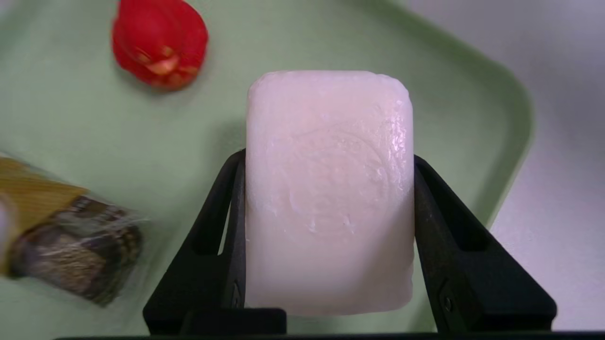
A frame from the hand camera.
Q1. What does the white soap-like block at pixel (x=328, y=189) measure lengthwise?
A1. 9.0 cm.

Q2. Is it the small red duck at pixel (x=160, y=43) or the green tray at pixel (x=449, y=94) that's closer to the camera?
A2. The small red duck.

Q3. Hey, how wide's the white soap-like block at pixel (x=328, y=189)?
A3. 6.2 cm.

